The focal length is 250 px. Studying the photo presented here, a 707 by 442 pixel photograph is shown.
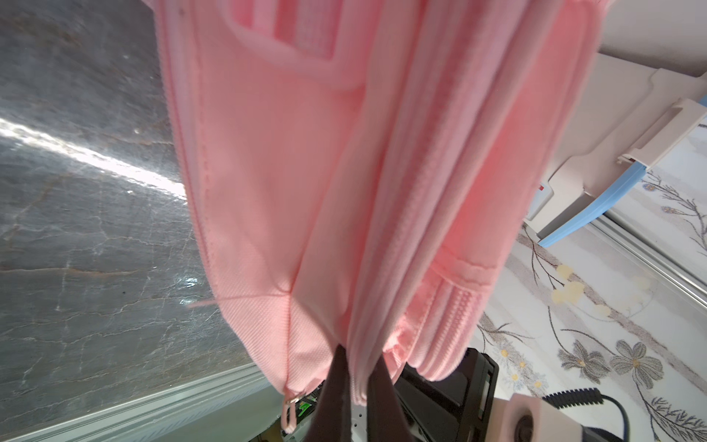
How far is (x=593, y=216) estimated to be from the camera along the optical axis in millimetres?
366

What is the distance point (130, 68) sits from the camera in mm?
101

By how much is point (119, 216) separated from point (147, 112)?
2.38 inches

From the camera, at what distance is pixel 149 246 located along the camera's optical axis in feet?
0.521

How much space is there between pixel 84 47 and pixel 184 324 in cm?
21.9

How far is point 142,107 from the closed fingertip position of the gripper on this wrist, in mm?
139

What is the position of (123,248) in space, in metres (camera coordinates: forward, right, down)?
(0.149, -0.143, 0.017)

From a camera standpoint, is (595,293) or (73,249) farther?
(595,293)

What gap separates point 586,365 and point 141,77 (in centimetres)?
97.3

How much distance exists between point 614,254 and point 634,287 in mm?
86

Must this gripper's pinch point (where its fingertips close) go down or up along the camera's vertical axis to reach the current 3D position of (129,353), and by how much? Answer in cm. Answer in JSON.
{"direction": "down", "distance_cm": 5.8}

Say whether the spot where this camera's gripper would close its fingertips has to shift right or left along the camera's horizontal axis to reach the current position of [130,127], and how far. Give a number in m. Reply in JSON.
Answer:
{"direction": "left", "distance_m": 0.106}

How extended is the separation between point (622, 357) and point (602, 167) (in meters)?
0.577

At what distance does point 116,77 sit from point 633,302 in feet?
3.319

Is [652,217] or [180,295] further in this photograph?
[652,217]

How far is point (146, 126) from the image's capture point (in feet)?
0.384

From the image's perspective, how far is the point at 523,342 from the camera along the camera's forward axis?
0.718m

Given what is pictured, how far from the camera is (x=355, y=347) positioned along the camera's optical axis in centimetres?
8.4

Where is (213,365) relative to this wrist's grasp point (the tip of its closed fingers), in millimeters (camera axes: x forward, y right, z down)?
(232, -194, 132)

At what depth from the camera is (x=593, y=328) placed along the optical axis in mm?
662

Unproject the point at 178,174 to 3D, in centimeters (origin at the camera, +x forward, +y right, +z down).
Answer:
(14.0, -10.3, -2.4)

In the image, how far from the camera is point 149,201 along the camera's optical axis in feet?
0.462

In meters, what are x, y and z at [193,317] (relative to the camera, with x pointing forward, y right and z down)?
(0.236, -0.158, 0.088)

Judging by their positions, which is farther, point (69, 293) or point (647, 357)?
point (647, 357)

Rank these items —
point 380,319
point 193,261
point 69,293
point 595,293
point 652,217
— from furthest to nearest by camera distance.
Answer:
point 595,293 > point 652,217 > point 193,261 > point 69,293 > point 380,319

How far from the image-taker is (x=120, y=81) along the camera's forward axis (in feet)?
0.335

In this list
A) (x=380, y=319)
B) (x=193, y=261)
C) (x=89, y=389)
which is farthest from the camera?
(x=89, y=389)
